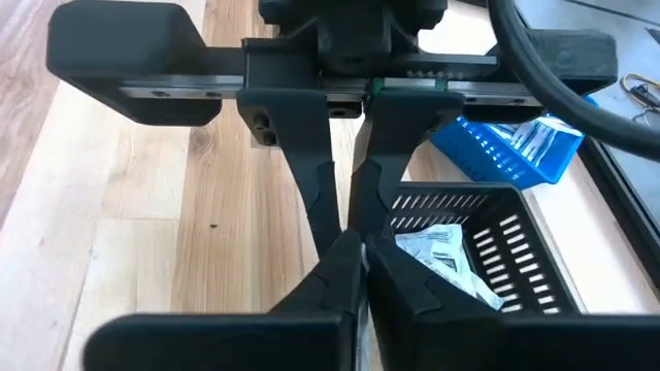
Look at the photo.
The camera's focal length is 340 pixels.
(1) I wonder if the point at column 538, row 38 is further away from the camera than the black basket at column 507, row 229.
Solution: no
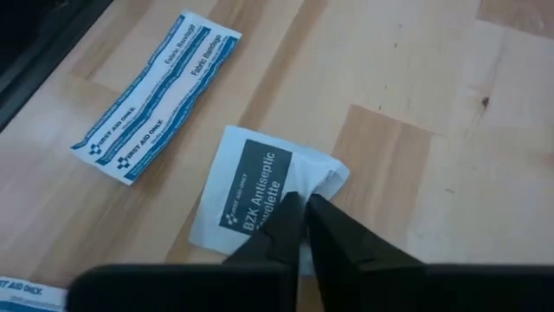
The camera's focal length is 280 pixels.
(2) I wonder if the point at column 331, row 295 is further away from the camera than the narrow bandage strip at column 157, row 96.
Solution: no
